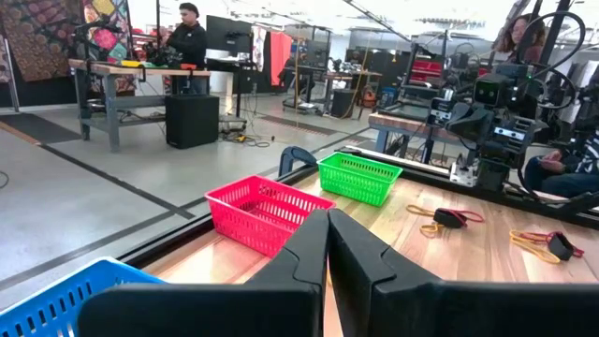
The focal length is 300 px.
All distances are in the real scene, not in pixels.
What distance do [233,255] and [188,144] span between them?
3407mm

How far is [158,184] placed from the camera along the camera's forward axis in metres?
2.54

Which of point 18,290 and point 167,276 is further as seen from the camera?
point 18,290

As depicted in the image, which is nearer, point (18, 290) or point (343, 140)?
point (18, 290)

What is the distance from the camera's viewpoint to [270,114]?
5516 mm

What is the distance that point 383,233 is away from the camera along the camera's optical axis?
483 millimetres

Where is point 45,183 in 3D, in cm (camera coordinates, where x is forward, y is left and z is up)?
(231.8, 198.1, -9.9)

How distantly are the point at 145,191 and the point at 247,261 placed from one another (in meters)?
2.34

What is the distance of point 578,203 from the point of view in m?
0.60

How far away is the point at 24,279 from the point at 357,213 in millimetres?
1708

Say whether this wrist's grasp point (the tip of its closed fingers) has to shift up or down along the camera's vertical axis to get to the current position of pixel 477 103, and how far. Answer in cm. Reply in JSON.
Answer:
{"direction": "up", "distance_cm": 14.1}

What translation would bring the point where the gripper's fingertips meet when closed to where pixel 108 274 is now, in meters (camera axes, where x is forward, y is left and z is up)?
(0.153, 0.180, -0.072)

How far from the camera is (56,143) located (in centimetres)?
315.6

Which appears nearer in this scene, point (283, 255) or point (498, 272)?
point (283, 255)

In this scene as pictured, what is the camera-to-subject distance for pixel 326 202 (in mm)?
440

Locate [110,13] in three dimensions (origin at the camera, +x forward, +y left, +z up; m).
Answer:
(3.401, 2.162, 1.787)

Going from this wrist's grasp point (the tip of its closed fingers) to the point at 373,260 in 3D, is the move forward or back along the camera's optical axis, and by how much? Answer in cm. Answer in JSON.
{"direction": "back", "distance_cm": 4.2}

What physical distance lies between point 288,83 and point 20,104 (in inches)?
150.01

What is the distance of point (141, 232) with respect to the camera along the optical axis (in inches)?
73.77

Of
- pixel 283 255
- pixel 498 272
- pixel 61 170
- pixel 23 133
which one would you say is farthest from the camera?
pixel 23 133

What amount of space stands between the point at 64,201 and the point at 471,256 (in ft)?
8.31

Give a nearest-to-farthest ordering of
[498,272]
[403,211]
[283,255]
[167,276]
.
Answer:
[283,255]
[167,276]
[498,272]
[403,211]

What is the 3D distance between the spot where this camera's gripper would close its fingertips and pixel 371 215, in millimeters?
448

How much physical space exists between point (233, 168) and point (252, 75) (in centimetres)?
242.2

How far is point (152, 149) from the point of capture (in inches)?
132.47

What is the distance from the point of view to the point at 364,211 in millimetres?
552

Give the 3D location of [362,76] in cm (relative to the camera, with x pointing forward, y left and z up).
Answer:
(513.2, -103.7, 160.7)
